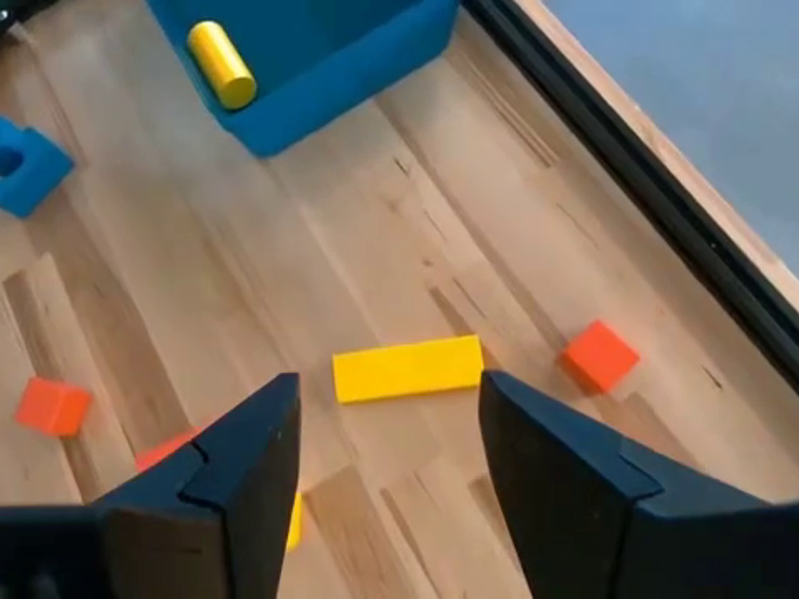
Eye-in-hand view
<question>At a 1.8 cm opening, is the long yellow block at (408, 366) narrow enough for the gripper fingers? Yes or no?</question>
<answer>No</answer>
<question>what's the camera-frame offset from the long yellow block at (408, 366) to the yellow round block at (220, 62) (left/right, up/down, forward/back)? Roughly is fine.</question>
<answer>Left by 13 cm, then up by 21 cm, then forward by 6 cm</answer>
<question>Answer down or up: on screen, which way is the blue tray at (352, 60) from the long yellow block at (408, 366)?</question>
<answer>Up</answer>
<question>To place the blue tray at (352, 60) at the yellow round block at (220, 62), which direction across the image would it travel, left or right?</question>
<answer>Left</answer>
